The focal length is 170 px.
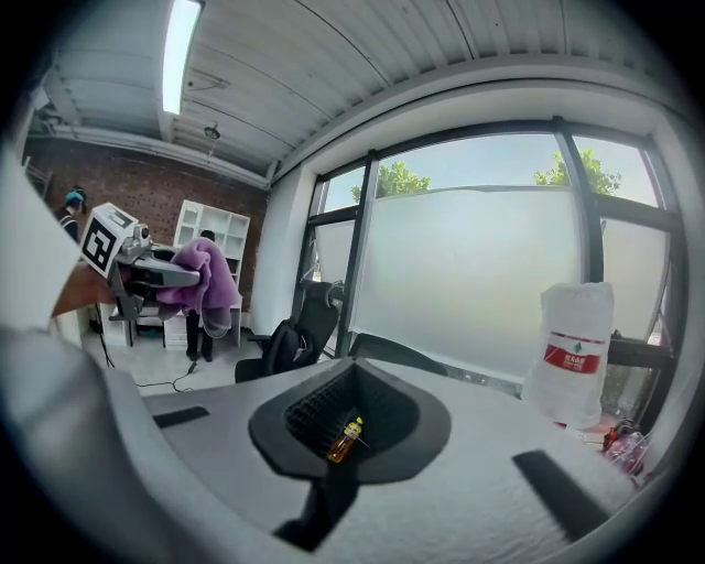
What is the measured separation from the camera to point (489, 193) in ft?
2.835

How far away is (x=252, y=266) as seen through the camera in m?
2.549

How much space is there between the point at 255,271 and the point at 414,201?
2.600 meters

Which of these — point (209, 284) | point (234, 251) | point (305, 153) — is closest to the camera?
point (209, 284)

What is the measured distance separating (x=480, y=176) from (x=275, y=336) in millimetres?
1762

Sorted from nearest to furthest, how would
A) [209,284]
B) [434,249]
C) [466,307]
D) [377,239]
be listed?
[209,284]
[466,307]
[434,249]
[377,239]

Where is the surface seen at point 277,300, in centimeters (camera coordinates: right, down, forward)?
(-94.6, 26.0, 191.1)

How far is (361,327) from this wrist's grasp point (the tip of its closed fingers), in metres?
1.421

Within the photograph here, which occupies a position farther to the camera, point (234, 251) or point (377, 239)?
point (234, 251)

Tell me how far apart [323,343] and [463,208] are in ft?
4.272

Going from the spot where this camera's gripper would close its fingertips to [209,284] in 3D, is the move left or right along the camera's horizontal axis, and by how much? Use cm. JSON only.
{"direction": "left", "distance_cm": 22.5}

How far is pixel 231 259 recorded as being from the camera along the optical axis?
7.211ft

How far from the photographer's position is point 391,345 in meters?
0.739

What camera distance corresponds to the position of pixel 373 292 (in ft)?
4.670

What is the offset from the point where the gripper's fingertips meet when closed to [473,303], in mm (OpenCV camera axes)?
(752, 102, 809)

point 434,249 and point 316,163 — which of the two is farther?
point 316,163

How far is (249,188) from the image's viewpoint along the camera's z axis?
2.298 m

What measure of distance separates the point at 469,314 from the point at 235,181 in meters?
3.397

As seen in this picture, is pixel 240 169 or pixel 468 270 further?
pixel 240 169

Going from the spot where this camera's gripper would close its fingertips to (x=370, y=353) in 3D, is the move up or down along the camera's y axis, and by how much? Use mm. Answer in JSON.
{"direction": "down", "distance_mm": 312}

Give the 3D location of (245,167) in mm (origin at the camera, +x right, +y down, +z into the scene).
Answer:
(-1908, -1932, 2272)

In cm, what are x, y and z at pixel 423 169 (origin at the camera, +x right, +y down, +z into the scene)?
(58.5, -93.4, 120.8)

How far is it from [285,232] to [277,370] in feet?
5.115

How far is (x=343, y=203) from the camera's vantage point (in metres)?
1.847

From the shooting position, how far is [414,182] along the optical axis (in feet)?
4.117

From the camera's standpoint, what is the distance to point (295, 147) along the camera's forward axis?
1862 millimetres

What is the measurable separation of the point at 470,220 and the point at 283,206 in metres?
2.166
